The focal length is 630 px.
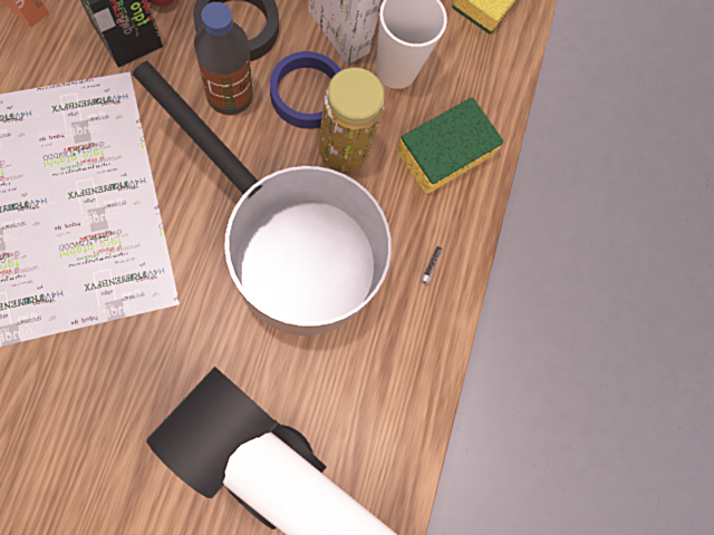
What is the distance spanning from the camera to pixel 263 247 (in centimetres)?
73.5

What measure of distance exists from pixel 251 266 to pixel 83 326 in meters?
0.194

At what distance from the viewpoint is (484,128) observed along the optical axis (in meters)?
0.765

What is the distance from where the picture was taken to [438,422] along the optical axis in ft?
2.344

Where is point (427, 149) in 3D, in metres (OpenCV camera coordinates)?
(0.084, -0.140, 0.750)

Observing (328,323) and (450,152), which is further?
(450,152)

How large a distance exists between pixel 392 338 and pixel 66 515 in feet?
1.278

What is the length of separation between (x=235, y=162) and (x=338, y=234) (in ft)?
0.513

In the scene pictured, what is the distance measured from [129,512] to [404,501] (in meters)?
0.290

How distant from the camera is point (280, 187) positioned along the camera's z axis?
700 mm

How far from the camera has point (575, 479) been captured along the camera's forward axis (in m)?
1.328

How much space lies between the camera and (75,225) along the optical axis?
0.720 metres

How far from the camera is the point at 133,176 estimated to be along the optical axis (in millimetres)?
741

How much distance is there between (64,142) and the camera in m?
0.741

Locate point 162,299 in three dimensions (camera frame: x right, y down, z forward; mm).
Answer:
(-219, 36, 712)

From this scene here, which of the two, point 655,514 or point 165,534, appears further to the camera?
point 655,514

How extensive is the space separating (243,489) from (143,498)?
0.986 feet

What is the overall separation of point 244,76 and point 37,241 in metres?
0.298

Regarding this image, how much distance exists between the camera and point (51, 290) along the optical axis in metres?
0.700

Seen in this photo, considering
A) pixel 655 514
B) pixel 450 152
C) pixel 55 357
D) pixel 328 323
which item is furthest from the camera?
pixel 655 514

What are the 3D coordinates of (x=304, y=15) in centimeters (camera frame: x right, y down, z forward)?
(-6.9, -32.7, 81.8)

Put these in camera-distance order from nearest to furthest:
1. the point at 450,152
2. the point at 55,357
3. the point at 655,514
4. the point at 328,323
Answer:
the point at 328,323, the point at 55,357, the point at 450,152, the point at 655,514
